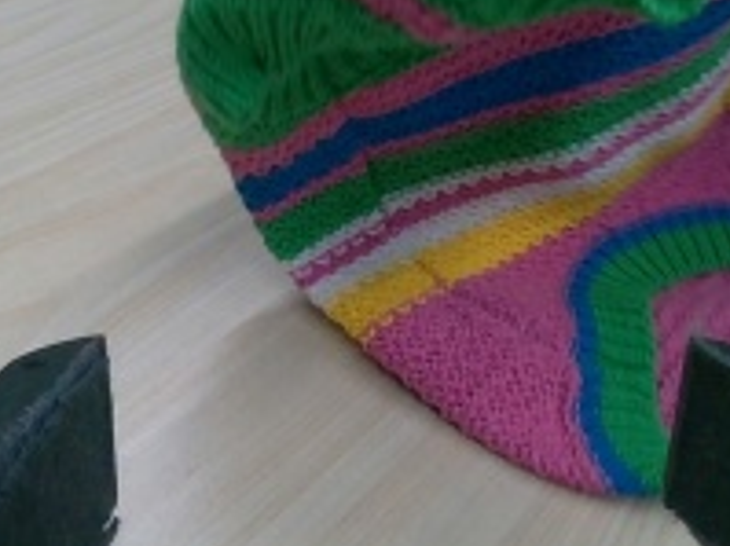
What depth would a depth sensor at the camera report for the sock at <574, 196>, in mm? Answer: 231 mm
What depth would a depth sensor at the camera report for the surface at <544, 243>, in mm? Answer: 231 mm
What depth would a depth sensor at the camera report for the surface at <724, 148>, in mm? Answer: 250 mm
